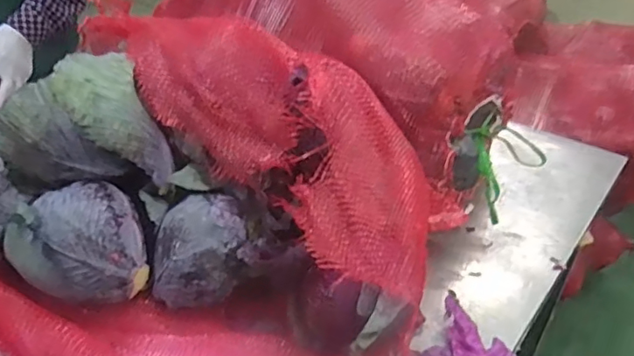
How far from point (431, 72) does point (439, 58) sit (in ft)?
0.095

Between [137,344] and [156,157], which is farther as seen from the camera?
[156,157]

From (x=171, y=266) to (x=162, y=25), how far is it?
363 millimetres

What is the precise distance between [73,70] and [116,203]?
171 millimetres

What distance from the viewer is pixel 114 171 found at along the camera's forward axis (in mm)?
683

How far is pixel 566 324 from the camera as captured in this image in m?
1.650

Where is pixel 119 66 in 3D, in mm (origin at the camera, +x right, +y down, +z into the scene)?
(-258, -146, 712)

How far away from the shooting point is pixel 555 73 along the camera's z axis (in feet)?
5.340

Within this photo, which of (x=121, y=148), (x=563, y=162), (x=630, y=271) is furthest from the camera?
(x=630, y=271)

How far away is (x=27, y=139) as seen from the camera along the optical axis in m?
0.636

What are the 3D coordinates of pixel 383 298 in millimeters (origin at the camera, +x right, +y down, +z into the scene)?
(67, 123, 562)

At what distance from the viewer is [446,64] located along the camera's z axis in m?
0.730

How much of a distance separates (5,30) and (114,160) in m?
0.578

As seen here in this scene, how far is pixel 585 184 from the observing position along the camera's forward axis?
0.898 m

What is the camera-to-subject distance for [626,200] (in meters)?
1.574

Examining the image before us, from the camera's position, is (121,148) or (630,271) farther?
(630,271)

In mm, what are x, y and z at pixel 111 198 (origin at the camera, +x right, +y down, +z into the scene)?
(-247, 24, 650)

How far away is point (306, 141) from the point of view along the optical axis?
2.224 ft

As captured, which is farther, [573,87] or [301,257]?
[573,87]

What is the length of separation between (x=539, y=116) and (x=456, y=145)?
0.933 meters

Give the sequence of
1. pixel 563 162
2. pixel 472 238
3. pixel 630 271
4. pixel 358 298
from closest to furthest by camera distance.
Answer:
1. pixel 358 298
2. pixel 472 238
3. pixel 563 162
4. pixel 630 271

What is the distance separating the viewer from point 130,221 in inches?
25.64

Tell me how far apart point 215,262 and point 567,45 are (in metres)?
1.628
